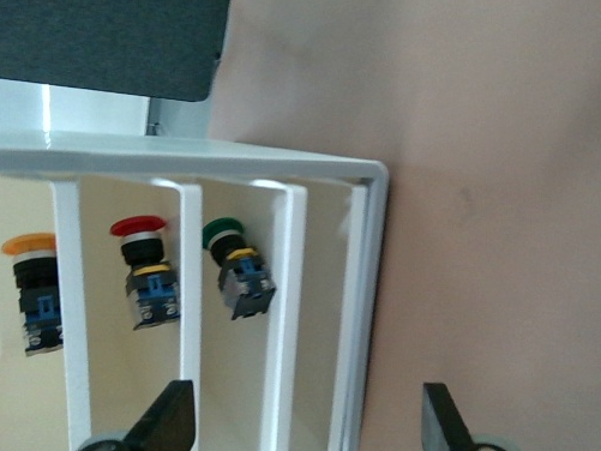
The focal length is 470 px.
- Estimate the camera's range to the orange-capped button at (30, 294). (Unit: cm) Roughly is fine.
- Close to 31 centimeters.
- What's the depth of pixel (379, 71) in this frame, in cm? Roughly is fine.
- Around 37 centimeters.
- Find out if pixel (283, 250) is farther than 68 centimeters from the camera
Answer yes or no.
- No
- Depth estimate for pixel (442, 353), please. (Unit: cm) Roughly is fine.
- Somewhere near 32 centimeters.
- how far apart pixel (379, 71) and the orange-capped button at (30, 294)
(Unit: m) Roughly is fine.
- About 0.30 meters, straight-line.
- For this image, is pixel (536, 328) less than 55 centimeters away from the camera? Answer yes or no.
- Yes
